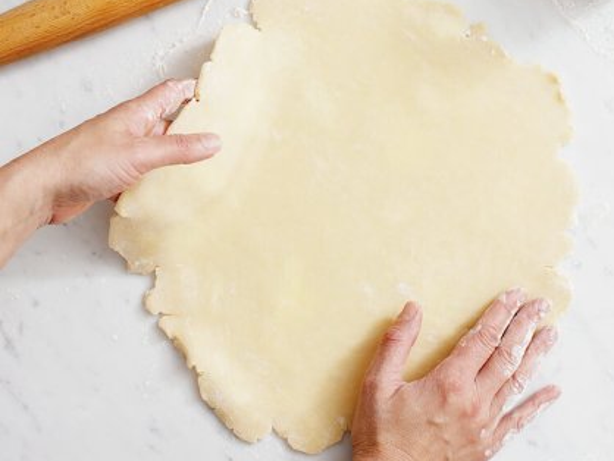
The estimated width of the pale yellow dough seen at (x=344, y=195) is 0.340 metres.
